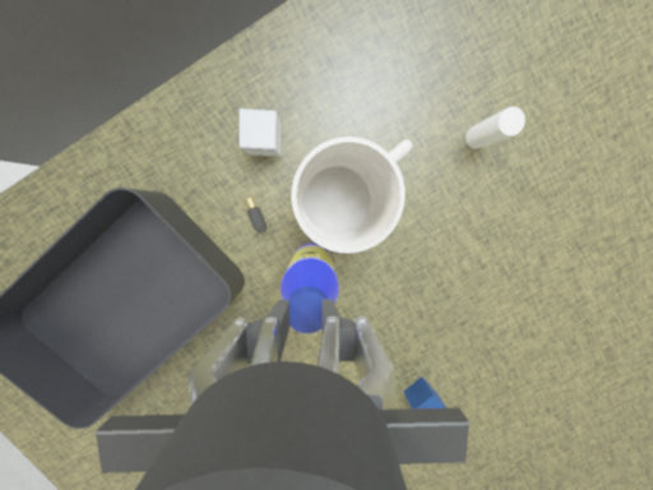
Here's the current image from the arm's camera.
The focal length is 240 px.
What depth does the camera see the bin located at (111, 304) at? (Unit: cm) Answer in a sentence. The picture puts the bin located at (111, 304) at a depth of 30.4 cm.
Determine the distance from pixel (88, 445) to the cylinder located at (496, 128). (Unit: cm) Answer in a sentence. Pixel (88, 445) and the cylinder located at (496, 128) sit about 66.0 cm from each other.
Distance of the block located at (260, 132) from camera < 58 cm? Yes.
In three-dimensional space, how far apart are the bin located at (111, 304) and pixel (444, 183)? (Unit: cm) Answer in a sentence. The distance of the bin located at (111, 304) from pixel (444, 183) is about 45.2 cm.
